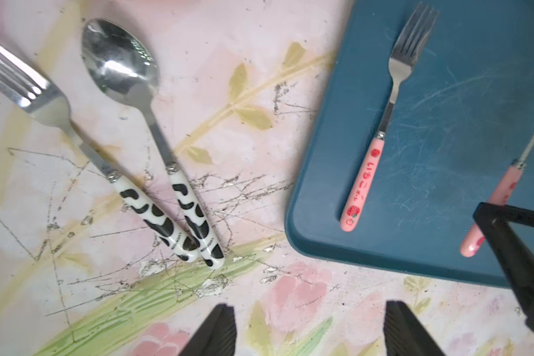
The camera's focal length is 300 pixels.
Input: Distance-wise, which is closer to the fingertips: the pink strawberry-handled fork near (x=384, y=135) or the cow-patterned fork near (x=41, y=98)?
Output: The pink strawberry-handled fork.
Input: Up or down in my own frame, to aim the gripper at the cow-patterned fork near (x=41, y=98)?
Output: Up.
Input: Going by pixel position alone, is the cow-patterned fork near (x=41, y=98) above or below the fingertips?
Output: Above.
